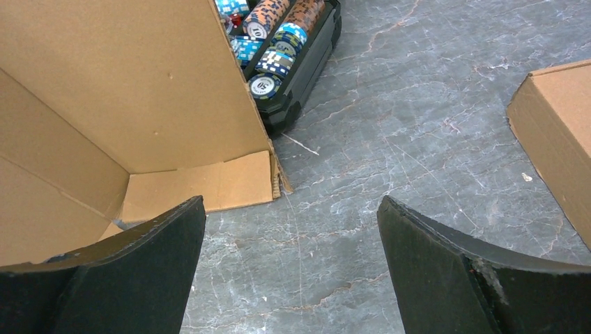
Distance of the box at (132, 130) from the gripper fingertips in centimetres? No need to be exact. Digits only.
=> 22
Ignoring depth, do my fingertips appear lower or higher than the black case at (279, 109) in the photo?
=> lower
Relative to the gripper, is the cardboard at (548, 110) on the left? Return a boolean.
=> false
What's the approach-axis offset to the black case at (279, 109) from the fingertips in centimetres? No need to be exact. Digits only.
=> 16
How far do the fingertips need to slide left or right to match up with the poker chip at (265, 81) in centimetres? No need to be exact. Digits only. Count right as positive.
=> -3
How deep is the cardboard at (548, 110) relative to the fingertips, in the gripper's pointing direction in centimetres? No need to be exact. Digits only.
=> 12
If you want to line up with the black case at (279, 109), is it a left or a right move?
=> left
